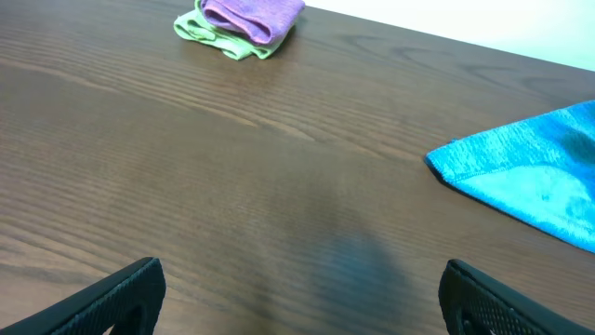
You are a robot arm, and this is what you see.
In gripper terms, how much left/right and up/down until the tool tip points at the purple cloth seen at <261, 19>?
You'd go 47 mm to the left and 74 mm up.
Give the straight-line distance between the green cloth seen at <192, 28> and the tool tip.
395 mm from the fingertips.
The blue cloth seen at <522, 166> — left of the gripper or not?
no
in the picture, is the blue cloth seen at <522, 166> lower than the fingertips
No.
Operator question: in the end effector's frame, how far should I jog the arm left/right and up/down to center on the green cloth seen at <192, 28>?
To line the gripper up with the green cloth seen at <192, 28> in its own frame, it should move 140 mm to the left and 63 mm up.
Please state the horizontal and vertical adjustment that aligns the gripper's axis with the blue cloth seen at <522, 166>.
The alignment correction needed for the blue cloth seen at <522, 166> in the gripper frame is 230 mm to the right and 61 mm down.
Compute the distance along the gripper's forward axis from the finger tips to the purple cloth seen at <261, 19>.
Close to 344 mm.
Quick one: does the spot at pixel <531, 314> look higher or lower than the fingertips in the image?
The spot at pixel <531, 314> is lower in the image.
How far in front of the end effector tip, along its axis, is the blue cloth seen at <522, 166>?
207 mm forward.
